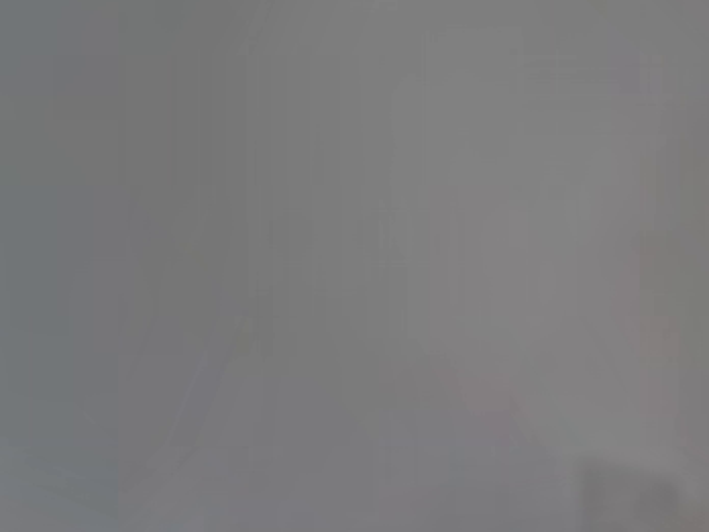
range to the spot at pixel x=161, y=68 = 8.7 inches
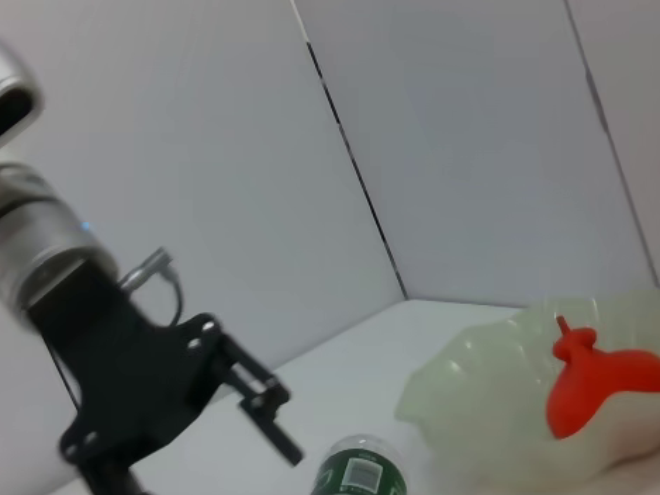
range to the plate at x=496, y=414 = 24.4 inches
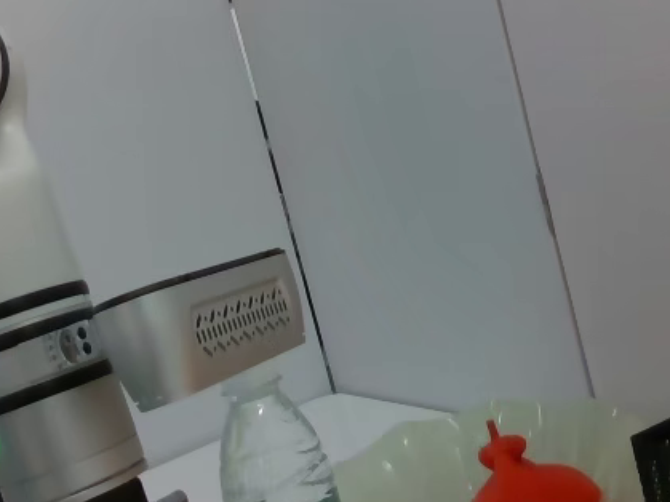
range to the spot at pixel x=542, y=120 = 27.5 inches
